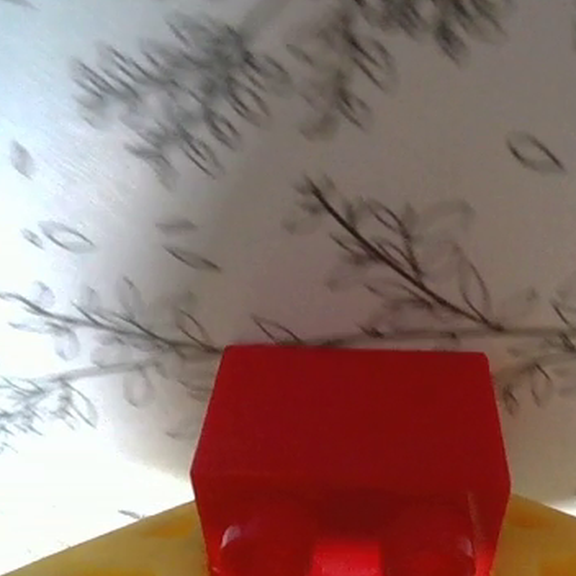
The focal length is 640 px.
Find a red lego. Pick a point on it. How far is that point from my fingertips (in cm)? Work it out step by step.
Where the fingertips would meet: at (345, 522), depth ≈ 9.3 cm
Red lego: at (352, 480), depth ≈ 6.6 cm
Forward = object depth - fingertip depth = 6.6 - 9.3 = -2.7 cm
Right of the fingertips ≈ 0.0 cm
Down from the fingertips ≈ -1.5 cm
Straight-line distance = sqrt(forward^2 + right^2 + down^2) = sqrt((-2.7)^2 + 0.0^2 + (-1.5)^2) = 3.1 cm
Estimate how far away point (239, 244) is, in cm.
6.9
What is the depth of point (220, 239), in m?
0.07
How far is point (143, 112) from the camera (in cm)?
6.1
